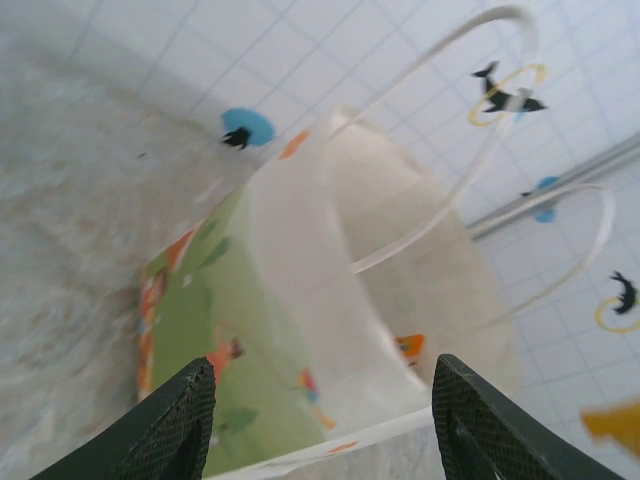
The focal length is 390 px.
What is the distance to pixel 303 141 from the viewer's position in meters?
0.223

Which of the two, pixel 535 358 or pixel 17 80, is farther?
pixel 535 358

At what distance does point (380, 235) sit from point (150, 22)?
0.364 m

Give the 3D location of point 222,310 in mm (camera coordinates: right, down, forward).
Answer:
(-56, 40, 227)

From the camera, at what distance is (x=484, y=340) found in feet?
0.957

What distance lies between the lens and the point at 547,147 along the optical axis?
0.765 meters

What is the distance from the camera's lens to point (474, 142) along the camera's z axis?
2.357 feet

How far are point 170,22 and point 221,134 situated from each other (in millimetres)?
179

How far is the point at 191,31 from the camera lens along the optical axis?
0.465m

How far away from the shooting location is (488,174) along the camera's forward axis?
31.88 inches

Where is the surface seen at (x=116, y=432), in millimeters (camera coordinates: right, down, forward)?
(-32, 30, 61)

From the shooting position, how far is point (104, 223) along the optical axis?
38.0 centimetres

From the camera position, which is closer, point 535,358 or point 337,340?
point 337,340

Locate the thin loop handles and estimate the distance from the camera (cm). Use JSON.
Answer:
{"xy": [491, 146], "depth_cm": 71.6}

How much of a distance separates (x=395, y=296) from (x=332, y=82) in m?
0.350

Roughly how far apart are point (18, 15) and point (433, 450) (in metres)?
0.773

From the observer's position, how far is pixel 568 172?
85.0cm

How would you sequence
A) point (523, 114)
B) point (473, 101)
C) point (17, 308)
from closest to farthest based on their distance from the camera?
1. point (17, 308)
2. point (473, 101)
3. point (523, 114)
